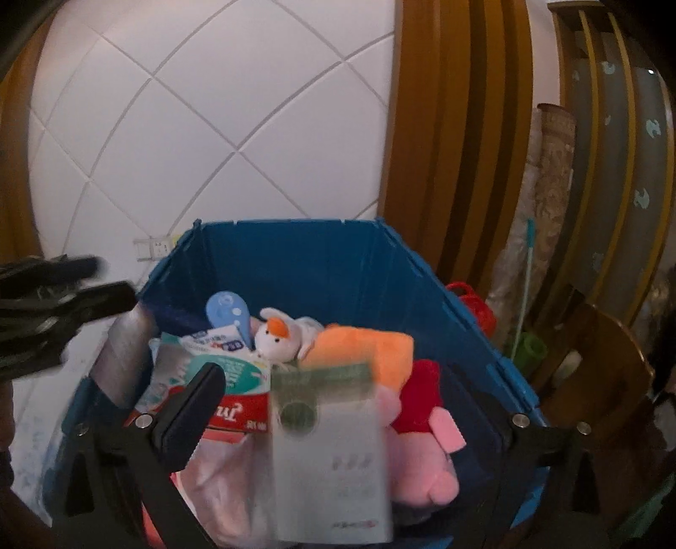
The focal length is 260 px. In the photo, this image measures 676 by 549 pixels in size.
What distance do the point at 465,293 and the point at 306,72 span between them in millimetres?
825

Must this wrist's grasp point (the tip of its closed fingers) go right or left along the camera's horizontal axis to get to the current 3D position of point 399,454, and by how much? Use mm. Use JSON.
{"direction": "right", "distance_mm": 59}

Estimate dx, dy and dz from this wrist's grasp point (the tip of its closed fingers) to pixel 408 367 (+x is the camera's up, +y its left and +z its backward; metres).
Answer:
(-0.044, -0.075, -0.117)

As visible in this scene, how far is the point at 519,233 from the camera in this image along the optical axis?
0.757 meters

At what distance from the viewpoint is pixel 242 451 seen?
0.536ft

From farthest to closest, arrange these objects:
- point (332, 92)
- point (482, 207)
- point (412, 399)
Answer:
1. point (482, 207)
2. point (332, 92)
3. point (412, 399)

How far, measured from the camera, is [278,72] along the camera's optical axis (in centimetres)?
53.5

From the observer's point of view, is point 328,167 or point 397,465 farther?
point 328,167

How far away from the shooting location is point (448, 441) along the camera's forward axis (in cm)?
21.0

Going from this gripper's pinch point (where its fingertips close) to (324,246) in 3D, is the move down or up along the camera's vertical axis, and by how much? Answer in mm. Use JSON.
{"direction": "up", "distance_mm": 123}

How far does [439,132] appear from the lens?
568 mm

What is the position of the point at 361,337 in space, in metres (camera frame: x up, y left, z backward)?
(-0.050, -0.028, -0.254)

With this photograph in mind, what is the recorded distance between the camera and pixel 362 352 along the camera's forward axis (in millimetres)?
240

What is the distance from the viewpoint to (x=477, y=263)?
805 millimetres

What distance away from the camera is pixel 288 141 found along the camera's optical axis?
2.152ft

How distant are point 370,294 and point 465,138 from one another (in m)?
0.521

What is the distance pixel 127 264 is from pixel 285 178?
0.662m

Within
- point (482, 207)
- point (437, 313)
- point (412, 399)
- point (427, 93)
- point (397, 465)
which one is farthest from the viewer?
point (482, 207)

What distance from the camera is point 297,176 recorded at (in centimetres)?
71.6

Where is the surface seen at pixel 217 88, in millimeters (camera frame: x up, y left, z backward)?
(564, 328, -526)

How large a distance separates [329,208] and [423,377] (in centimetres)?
62.3

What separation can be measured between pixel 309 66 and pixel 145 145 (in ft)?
1.782

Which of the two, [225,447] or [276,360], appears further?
[276,360]

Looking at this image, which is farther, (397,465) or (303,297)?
(303,297)

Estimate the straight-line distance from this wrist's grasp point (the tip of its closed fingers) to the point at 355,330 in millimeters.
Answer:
137

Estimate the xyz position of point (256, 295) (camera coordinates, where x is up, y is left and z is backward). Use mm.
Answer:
(-20, 177, -591)

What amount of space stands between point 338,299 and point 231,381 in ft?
1.468
